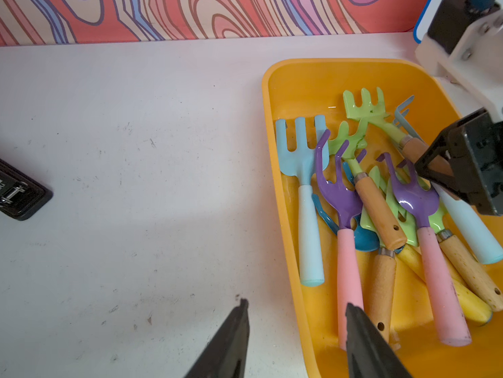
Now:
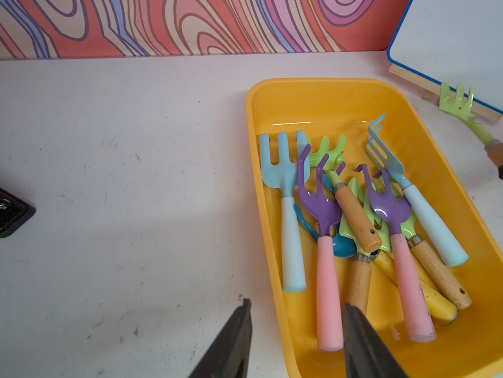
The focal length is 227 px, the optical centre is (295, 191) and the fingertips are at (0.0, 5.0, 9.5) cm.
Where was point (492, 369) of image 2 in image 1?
out of view
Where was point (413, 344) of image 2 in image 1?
[444, 348]
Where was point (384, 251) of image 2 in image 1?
[410, 245]
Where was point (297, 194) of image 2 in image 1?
[315, 183]
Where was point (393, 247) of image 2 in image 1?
[420, 241]
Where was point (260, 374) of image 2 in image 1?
[275, 370]
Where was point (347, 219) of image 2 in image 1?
[367, 212]
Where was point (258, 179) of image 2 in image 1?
[274, 166]
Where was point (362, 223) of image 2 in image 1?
[384, 216]
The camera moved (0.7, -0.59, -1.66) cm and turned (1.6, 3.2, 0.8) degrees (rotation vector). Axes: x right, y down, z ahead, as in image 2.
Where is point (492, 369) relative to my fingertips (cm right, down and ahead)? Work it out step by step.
Match in image 1: out of view, so can't triangulate
Depth ≈ 18.6 cm
Right of the camera ≈ 16.3 cm
Down from the camera ≈ 13.7 cm
Offset = (right, down, depth) - fingertips = (16.3, 13.7, 18.6) - (0.0, 5.0, 9.5) = (16.3, 8.7, 9.1) cm
Between the fingers? no
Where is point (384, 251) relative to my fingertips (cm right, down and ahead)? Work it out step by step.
Match in image 1: (410, 245)
Lens distortion: small
Corrected for the turn = (410, 245) rotated by (-1.6, -3.2, -0.8) degrees = (396, 249)
Shift in x = 396 - 384 = 12 px
Pixels from centre = 396 - 295 = 101 px
Depth = (focal length · move right - pixels from centre · move ahead) / shift = (227 · 0.7 - 101 · (-1.66)) / 12 = (158.9 - (-167.66)) / 12 = 326.56 / 12 = 27.2 cm
Right of the camera ≈ 10.8 cm
Down from the camera ≈ 6.8 cm
Offset = (right, down, depth) - fingertips = (10.8, 6.8, 27.2) - (0.0, 5.0, 9.5) = (10.8, 1.8, 17.7) cm
Between the fingers? no
